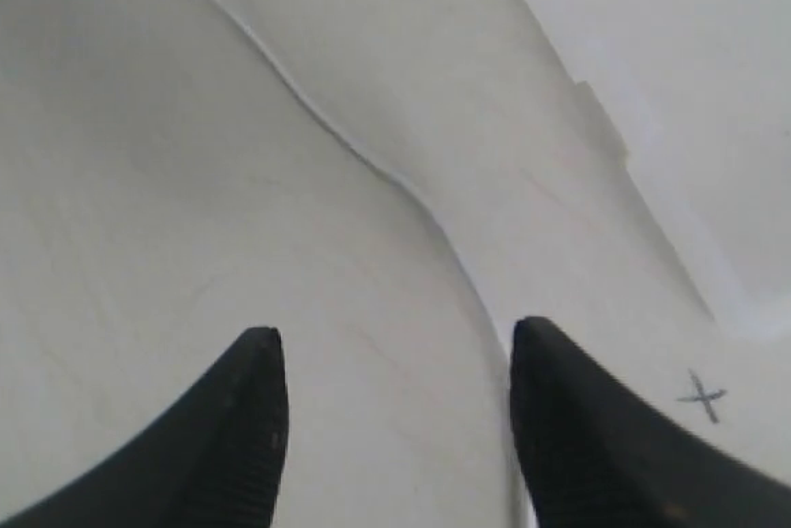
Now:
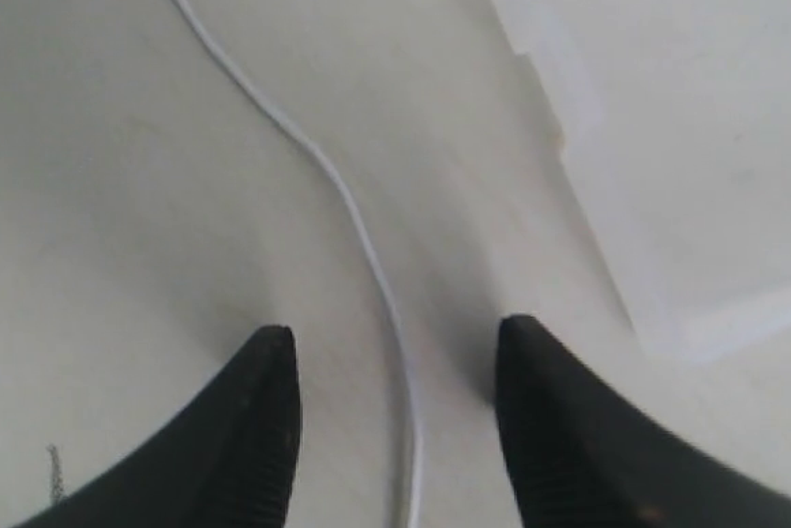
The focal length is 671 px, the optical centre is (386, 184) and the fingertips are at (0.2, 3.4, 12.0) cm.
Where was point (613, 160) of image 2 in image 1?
[674, 166]
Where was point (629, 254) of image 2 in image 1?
[700, 249]
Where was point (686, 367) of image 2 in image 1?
[765, 345]
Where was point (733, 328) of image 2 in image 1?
out of view
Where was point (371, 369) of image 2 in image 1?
[477, 373]
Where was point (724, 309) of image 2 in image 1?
out of view
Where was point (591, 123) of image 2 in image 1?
[650, 135]
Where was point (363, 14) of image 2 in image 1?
[436, 64]
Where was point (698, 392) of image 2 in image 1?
[779, 366]
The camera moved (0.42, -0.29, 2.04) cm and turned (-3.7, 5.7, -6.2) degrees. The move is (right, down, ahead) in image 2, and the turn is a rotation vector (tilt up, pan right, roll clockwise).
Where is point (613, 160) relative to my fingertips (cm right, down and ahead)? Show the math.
In image 1: (674, 166)
Lens distortion: small
Without the rotation = (674, 166) rotated by (3.7, -5.7, 6.2) degrees = (601, 151)
Disparity in x = 601 - 613 = -12 px
Pixels from centre = 601 - 386 = 215 px
Depth = (focal length × move right - pixels from centre × move ahead) / disparity = (671 × 0.42 - 215 × 2.04) / (-12) = (281.82 - 438.6) / (-12) = -156.78 / (-12) = 13.1 cm
Right of the camera = (x - centre x) × depth / focal length = (613 - 386) × 13.1 / 671 = 4.4 cm
Down from the camera = (y - centre y) × depth / focal length = (160 - 184) × 13.1 / 671 = -0.5 cm
Offset = (right, down, depth) - fingertips = (4.4, -0.5, 13.1) - (0.2, 3.4, 12.0) = (4.2, -3.9, 1.1) cm
Between the fingers? no
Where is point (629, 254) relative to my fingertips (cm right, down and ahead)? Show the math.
In image 1: (700, 249)
Lens distortion: small
Without the rotation = (700, 249) rotated by (3.7, -5.7, 6.2) degrees = (615, 232)
Disparity in y = 232 - 254 = -22 px
Pixels from centre = 232 - 184 = 48 px
Depth = (focal length × move down - pixels from centre × move ahead) / disparity = (671 × (-0.29) - 48 × 2.04) / (-22) = (-194.59 - 97.92) / (-22) = -292.51 / (-22) = 13.3 cm
Right of the camera = (x - centre x) × depth / focal length = (629 - 386) × 13.3 / 671 = 4.8 cm
Down from the camera = (y - centre y) × depth / focal length = (254 - 184) × 13.3 / 671 = 1.4 cm
Offset = (right, down, depth) - fingertips = (4.8, 1.4, 13.3) - (0.2, 3.4, 12.0) = (4.6, -2.0, 1.3) cm
Between the fingers? no
